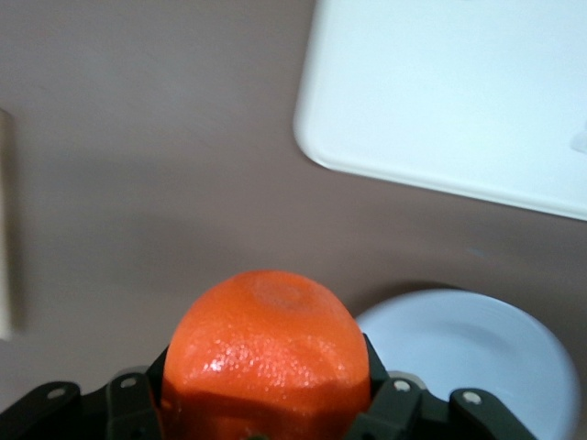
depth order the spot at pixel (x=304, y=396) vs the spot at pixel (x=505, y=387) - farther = The spot at pixel (x=505, y=387).
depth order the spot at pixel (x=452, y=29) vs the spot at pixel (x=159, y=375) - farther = The spot at pixel (x=452, y=29).
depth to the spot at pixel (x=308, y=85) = 307 mm.
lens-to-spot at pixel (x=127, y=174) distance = 342 mm.
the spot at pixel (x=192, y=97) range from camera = 321 mm.
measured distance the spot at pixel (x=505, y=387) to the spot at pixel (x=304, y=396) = 324 mm.
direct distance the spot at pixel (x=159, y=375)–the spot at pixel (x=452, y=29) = 318 mm.
